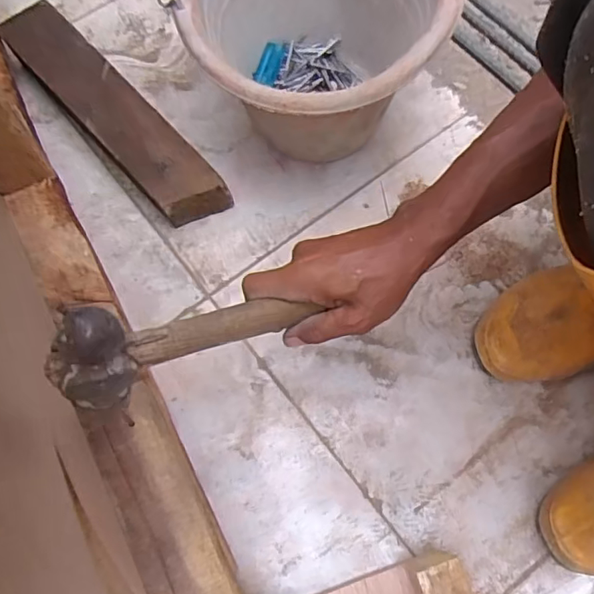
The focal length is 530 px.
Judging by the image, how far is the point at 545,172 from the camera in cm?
36.0

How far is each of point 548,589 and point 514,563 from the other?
0.118ft

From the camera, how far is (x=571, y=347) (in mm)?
469

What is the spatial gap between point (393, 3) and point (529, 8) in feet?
0.807

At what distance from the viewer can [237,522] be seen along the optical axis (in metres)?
0.476

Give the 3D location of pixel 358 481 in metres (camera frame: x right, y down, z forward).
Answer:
(0.059, 0.175, 0.485)

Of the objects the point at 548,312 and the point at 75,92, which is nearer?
the point at 548,312

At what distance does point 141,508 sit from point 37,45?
1.677 ft

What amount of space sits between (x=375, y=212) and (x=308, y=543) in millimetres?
349

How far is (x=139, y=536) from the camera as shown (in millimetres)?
410

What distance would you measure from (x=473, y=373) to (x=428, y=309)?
0.080m

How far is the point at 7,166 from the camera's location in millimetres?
543

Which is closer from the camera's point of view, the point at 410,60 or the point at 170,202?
the point at 410,60

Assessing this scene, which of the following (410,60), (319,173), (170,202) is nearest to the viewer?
(410,60)

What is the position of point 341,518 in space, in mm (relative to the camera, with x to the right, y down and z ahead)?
(42, 206, 473)

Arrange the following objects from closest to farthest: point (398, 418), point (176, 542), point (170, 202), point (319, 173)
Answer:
point (176, 542) → point (398, 418) → point (170, 202) → point (319, 173)

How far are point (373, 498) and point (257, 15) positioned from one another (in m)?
0.554

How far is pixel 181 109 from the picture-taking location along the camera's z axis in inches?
25.56

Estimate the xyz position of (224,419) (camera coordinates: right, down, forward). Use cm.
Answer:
(-6.9, 12.0, 51.2)

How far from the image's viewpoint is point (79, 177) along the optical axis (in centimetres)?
62.1

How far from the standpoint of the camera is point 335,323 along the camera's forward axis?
36.6 cm

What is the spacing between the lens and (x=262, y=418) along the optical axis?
51.0 cm

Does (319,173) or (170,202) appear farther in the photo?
(319,173)
